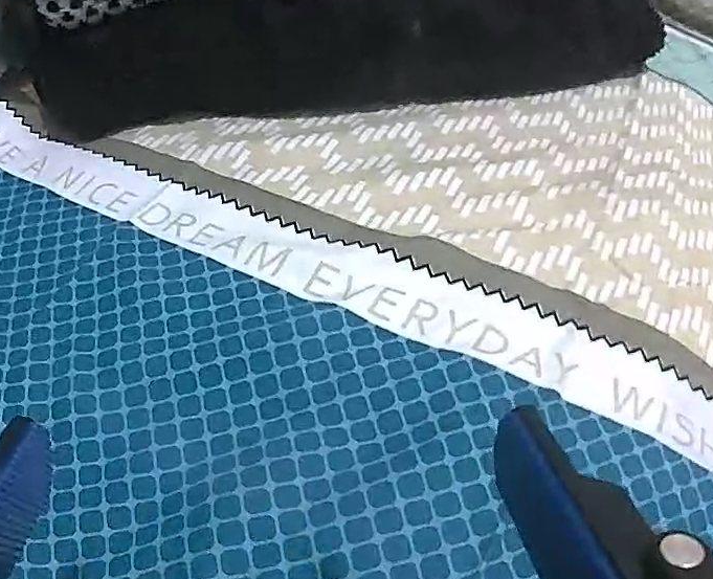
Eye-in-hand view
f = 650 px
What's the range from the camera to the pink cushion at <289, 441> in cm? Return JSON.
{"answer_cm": null}

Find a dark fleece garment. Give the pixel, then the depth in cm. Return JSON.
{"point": [339, 48], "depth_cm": 37.7}

